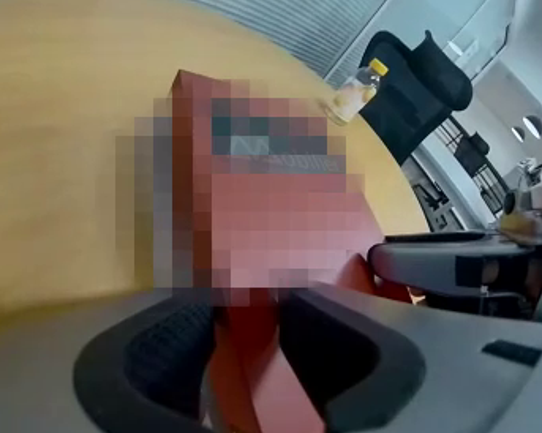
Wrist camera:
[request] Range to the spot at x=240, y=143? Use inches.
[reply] 5.5 in
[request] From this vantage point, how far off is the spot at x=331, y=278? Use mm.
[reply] 141 mm
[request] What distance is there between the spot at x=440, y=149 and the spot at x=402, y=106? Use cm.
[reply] 79.6 cm
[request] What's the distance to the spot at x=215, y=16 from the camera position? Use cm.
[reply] 54.5 cm
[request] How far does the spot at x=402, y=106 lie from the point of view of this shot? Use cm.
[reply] 84.0 cm
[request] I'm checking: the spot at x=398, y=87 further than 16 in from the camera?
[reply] yes
